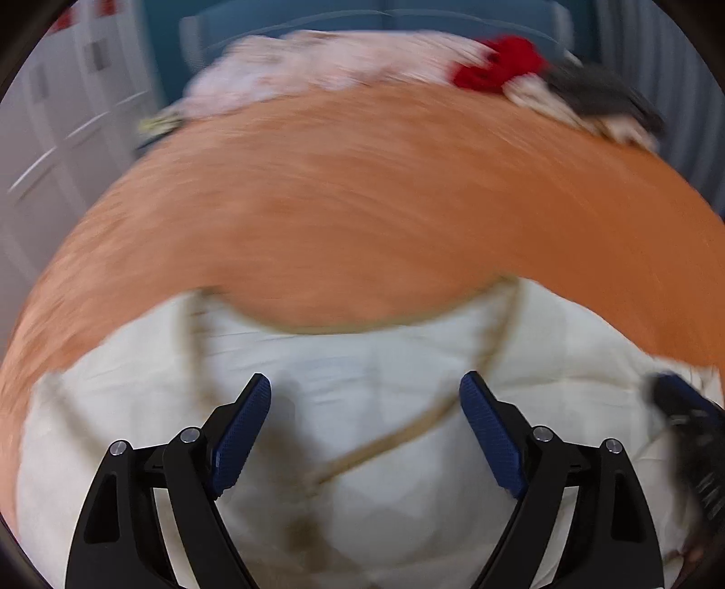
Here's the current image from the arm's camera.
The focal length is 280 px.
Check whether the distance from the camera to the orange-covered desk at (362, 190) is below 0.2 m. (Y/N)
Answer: N
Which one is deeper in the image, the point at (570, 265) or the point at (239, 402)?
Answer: the point at (570, 265)
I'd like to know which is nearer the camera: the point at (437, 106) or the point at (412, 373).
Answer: the point at (412, 373)
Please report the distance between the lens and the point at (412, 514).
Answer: 0.076 m
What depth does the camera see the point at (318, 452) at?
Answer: 0.093 m
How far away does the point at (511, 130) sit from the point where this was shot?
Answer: 0.357 m
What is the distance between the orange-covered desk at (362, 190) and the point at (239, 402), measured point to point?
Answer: 0.208 m
